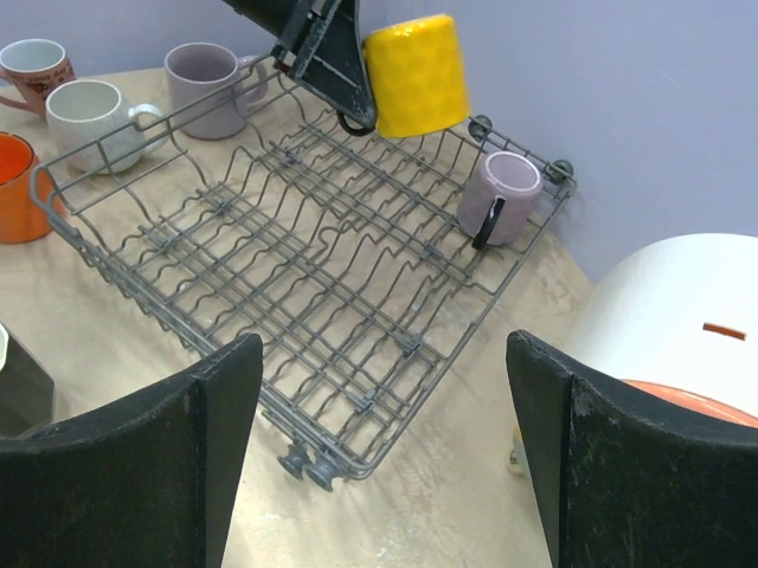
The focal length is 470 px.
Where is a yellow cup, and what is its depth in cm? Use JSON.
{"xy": [415, 73], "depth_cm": 37.3}
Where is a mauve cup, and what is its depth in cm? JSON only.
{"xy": [498, 195], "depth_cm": 54.0}
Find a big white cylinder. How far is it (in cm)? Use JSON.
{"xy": [675, 308], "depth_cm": 31.1}
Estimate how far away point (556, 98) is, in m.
0.582
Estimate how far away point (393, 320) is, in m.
0.527
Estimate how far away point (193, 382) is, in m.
0.100
